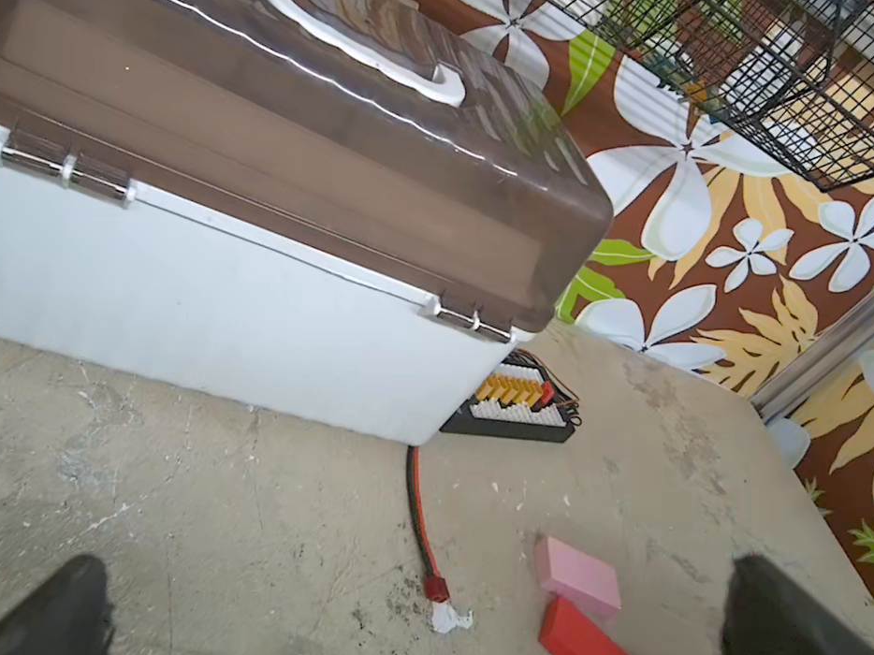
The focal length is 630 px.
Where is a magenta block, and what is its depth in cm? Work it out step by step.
Location: (568, 570)
Edges: (535, 558), (620, 601)
Size in pixels = sqrt((620 - 535)^2 + (601 - 558)^2) = 95 px
Physical size ≈ 6.7 cm
Distance from the camera = focal length * physical size / size in pixels = 630 * 6.7 / 95 = 44.4 cm
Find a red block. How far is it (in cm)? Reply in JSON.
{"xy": [575, 640], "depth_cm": 39.0}
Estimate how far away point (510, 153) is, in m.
0.321
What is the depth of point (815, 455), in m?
0.824
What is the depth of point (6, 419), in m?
0.318
